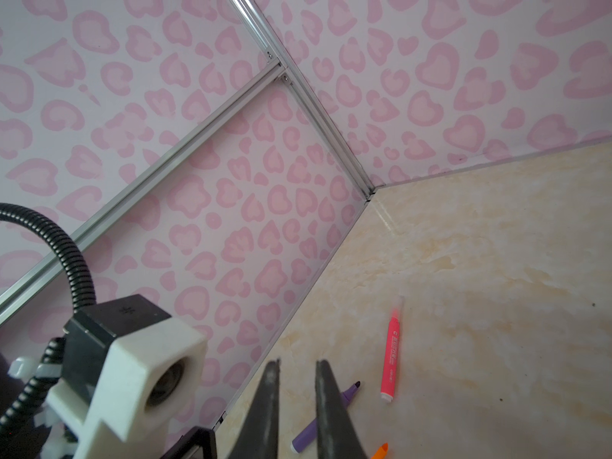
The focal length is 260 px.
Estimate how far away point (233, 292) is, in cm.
60.0
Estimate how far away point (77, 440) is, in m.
0.116
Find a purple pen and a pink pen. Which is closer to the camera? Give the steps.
Purple pen: at (305, 440), depth ≈ 6.0 cm
Pink pen: at (397, 305), depth ≈ 40.1 cm
Compare the depths: 6.0 < 40.1
Closer to the camera: purple pen
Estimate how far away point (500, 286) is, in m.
0.319
